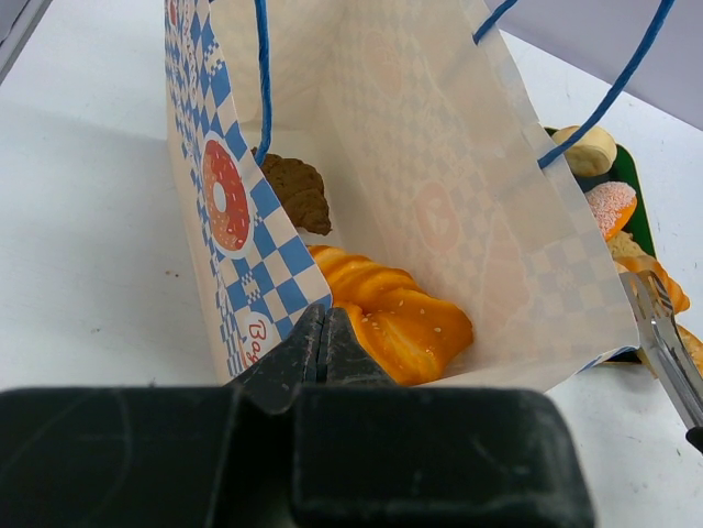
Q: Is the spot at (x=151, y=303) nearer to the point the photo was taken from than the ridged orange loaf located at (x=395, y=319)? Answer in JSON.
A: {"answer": false}
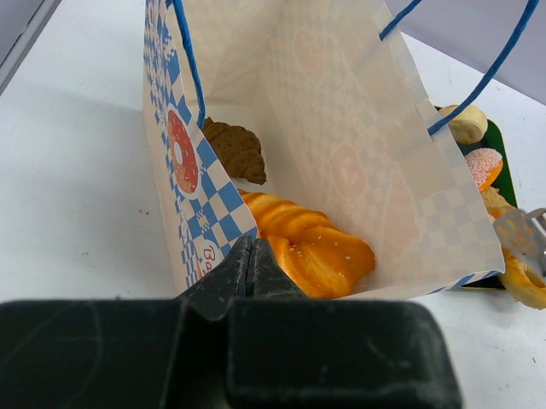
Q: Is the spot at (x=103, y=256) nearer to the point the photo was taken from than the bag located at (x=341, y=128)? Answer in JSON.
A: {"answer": false}
